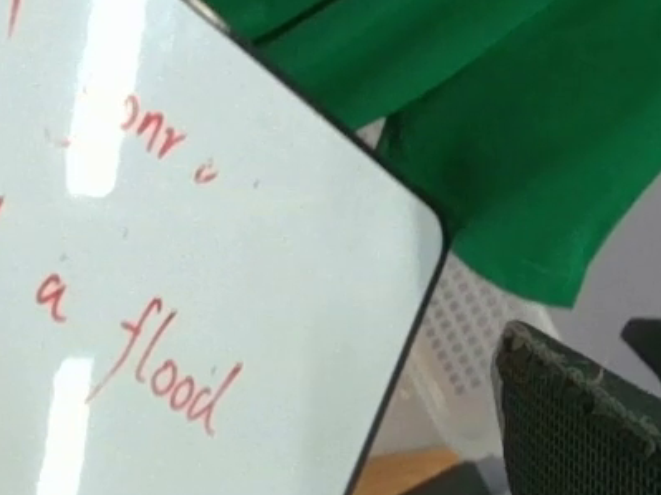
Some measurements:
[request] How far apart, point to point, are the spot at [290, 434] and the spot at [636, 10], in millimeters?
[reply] Around 280 mm.
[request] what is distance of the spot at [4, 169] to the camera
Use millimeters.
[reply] That's 426 mm.
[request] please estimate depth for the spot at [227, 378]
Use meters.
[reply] Its depth is about 0.508 m.
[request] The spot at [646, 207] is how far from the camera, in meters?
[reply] Maybe 0.907 m.
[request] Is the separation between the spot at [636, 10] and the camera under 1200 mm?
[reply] yes
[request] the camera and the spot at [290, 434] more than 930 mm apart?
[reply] no
